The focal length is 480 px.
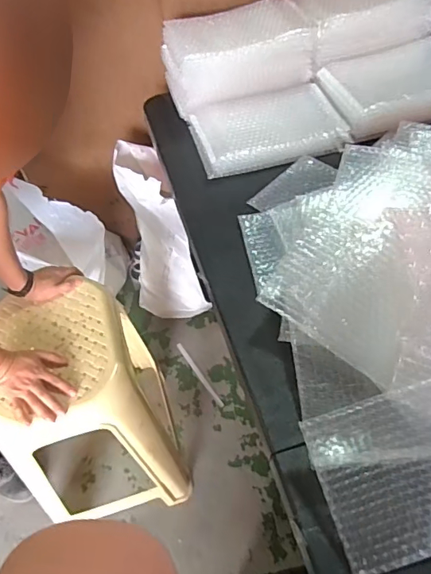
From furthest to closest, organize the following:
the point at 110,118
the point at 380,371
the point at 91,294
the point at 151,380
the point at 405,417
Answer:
the point at 151,380 > the point at 110,118 > the point at 91,294 > the point at 380,371 > the point at 405,417

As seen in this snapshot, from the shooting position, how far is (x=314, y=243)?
72.9cm

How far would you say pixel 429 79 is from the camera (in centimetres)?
102.1

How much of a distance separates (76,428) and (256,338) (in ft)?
1.22

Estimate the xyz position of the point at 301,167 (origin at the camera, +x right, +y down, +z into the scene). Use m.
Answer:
(0.177, -0.244, 0.983)

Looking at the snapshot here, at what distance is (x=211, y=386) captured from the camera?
1.52 meters

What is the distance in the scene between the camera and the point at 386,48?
1.08 meters

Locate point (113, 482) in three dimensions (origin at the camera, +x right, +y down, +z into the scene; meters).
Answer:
(-0.292, 0.558, 1.377)

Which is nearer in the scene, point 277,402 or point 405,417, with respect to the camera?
point 405,417

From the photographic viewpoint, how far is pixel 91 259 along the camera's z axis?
1332 mm

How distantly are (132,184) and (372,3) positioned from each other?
70.8 cm

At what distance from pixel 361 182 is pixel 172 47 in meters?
0.53

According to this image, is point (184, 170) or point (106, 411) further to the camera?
point (184, 170)

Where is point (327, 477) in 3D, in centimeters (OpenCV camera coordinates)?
(13.4, 22.9, 58.4)

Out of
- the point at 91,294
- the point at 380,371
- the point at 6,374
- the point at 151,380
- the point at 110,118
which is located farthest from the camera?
the point at 151,380

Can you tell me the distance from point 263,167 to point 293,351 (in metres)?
0.45

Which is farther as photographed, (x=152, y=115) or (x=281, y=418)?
(x=152, y=115)

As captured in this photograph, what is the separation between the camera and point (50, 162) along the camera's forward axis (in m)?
1.45

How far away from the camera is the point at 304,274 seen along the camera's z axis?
2.332ft

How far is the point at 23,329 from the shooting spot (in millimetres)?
965

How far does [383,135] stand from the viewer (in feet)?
3.30

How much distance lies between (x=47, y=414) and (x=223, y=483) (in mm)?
690

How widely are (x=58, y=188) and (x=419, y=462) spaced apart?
51.87 inches
